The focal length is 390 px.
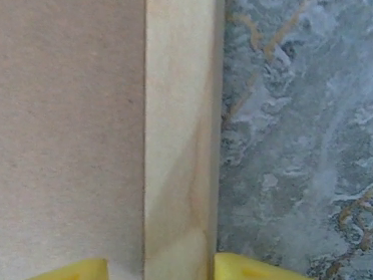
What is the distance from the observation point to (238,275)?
8.1 centimetres

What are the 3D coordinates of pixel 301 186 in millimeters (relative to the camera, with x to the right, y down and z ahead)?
(28, 11, 98)

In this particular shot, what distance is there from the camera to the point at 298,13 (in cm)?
9.1

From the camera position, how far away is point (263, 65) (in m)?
0.095

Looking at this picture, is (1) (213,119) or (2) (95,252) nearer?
(1) (213,119)

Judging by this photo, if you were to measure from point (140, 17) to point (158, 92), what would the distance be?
2.3cm

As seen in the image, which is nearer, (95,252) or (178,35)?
(178,35)

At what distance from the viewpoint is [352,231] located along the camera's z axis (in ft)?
0.318

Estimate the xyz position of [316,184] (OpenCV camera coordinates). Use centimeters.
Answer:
(3.1, 1.1, 9.7)

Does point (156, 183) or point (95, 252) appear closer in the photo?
point (156, 183)

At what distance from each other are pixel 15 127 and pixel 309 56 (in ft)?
0.263

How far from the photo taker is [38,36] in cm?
10.2

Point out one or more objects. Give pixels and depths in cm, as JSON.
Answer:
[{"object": "thin light-wood rail", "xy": [179, 85], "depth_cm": 8.6}]

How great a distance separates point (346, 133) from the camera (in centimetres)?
9.3

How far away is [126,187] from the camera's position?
4.23 inches

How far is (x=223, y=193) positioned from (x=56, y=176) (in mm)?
47

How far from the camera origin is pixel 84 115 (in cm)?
10.4
